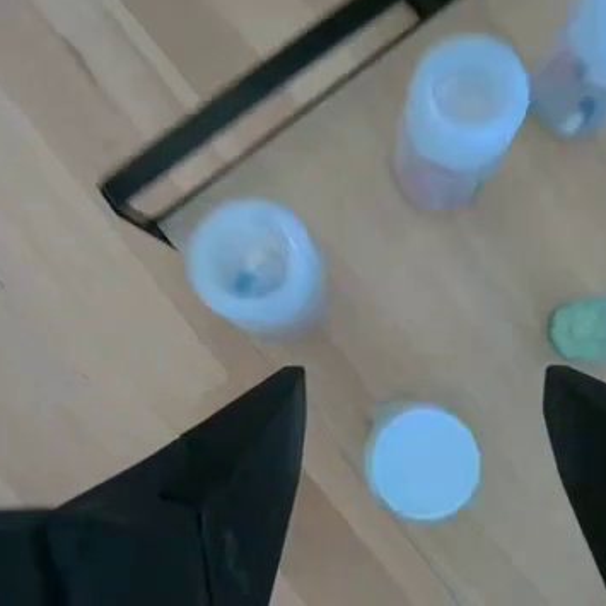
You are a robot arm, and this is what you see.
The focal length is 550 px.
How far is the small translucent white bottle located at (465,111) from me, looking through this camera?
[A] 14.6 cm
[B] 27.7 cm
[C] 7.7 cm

A

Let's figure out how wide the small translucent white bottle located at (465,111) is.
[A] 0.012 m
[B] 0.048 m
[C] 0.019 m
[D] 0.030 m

D

